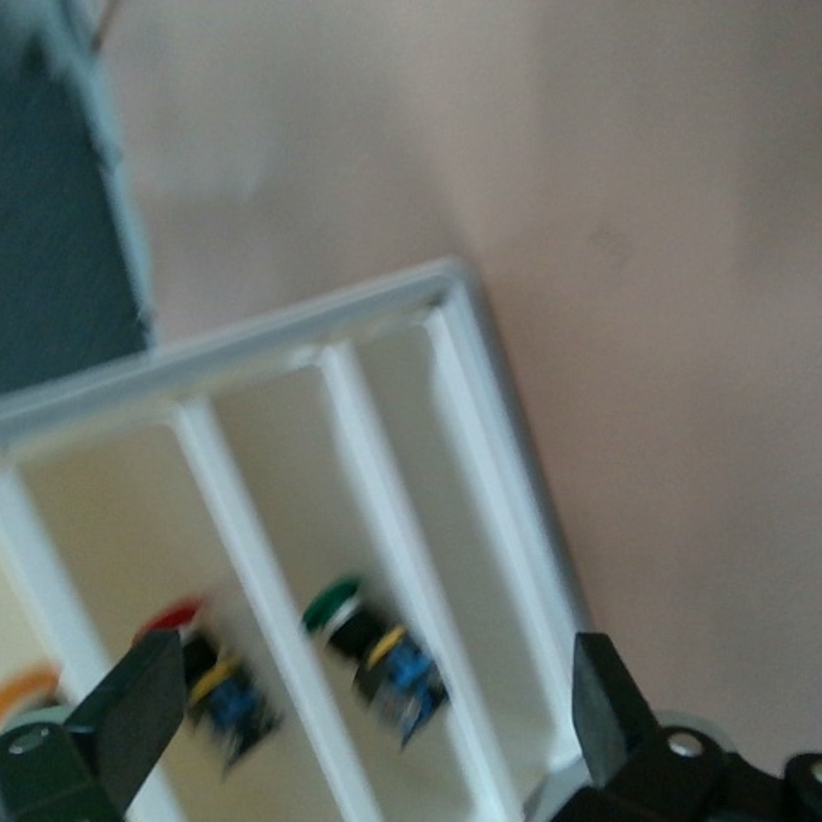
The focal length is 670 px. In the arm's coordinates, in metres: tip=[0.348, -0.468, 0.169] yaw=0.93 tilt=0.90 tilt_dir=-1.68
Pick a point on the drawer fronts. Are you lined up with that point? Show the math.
Drawer fronts: pixel (382, 480)
Where the gripper would land if lowered vertically: (710, 428)
Gap right in the image ≈ -0.101 m
Gap up in the image ≈ -0.032 m
Image right, in the arm's axes = (cos(yaw), sin(yaw)) = (cos(0.93), sin(0.93)) = (0.598, 0.802)
Image up, in the arm's axes = (-sin(yaw), cos(yaw)) = (-0.802, 0.598)
Move = gap right · image right + gap up · image up = -0.101 · (0.598, 0.802) + (-0.032) · (-0.802, 0.598) = (-0.035, -0.100) m
Goal = tip + move = (0.348, -0.468) + (-0.035, -0.100) = (0.313, -0.568) m
Distance to move = √((-0.035)² + (-0.100)²) = 0.106 m
Lined up (within 0.02 m)? 0.106 ≥ 0.02, so no
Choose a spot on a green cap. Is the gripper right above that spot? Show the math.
Green cap: pixel (333, 601)
Where the gripper would land if lowered vertically: (710, 428)
Gap right in the image ≈ -0.119 m
Gap up in the image ≈ -0.104 m
Image right, in the arm's axes = (cos(yaw), sin(yaw)) = (cos(0.93), sin(0.93)) = (0.598, 0.802)
Image up, in the arm's axes = (-sin(yaw), cos(yaw)) = (-0.802, 0.598)
Move = gap right · image right + gap up · image up = -0.119 · (0.598, 0.802) + (-0.104) · (-0.802, 0.598) = (0.012, -0.158) m
Goal = tip + move = (0.348, -0.468) + (0.012, -0.158) = (0.360, -0.626) m
Distance to move = √(0.012² + (-0.158)²) = 0.158 m
Lined up (within 0.02 m)? 0.158 ≥ 0.02, so no
